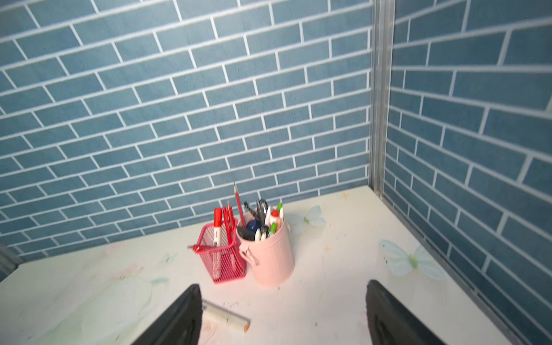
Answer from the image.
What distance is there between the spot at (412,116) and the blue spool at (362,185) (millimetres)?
Can't see any blue spool.

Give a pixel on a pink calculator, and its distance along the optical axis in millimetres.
No pink calculator in this image.

depth of the loose pen
Answer in millimetres.
352 mm.

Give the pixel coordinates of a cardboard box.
Not in this picture.

how far away is the spot at (59,36) from the camera in this shot
Answer in millimetres.
412 mm.

